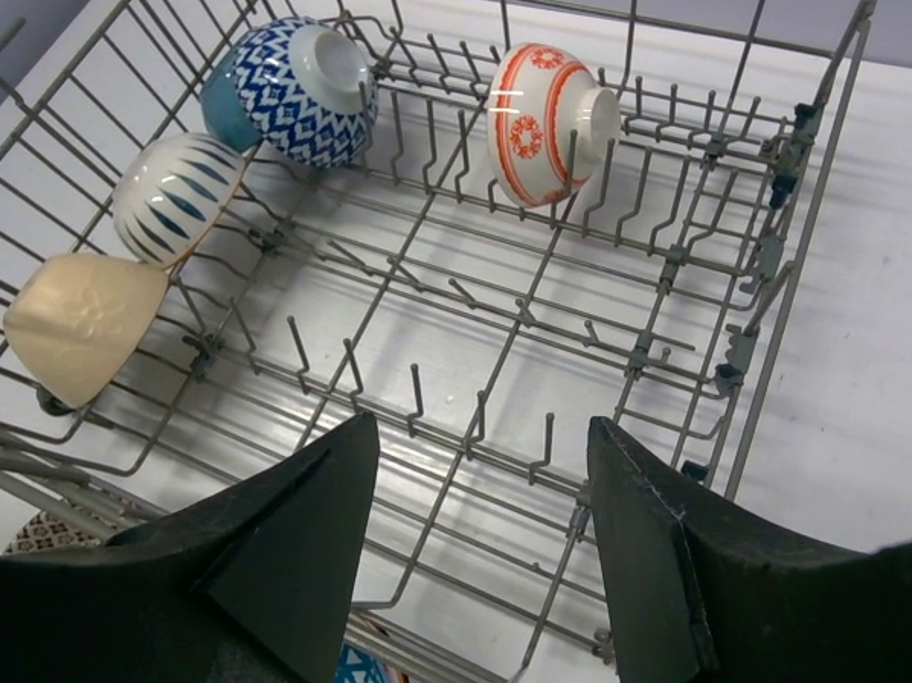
distance, fingertips to the rack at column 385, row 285: 0.33 m
sideways move to the orange-and-white bowl at column 546, row 95: right: 0.03 m
